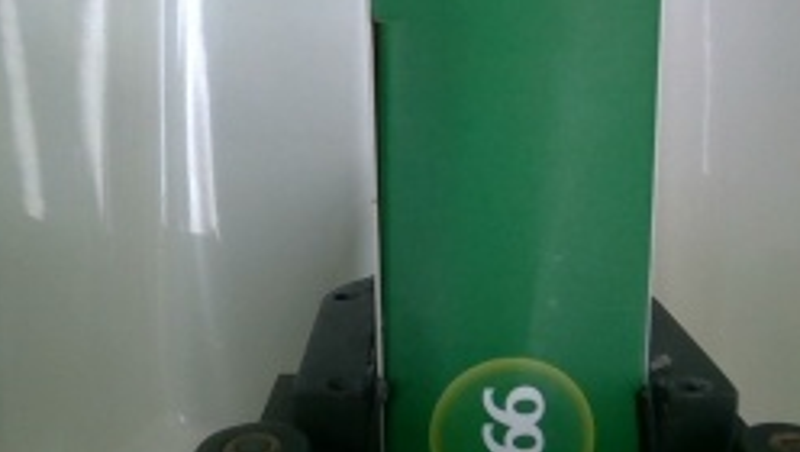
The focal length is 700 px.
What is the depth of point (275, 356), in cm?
23.9
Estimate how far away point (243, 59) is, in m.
0.23
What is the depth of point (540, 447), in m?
0.07
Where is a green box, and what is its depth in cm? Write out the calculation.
Pixel: (517, 33)
Opposite edges: (382, 321), (646, 321)
Span in pixels = 646 - 382 = 264 px
True span ≈ 2.8 cm
Distance from the camera = focal length × true span / span in pixels = 700 × 2.8 / 264 = 7.4 cm
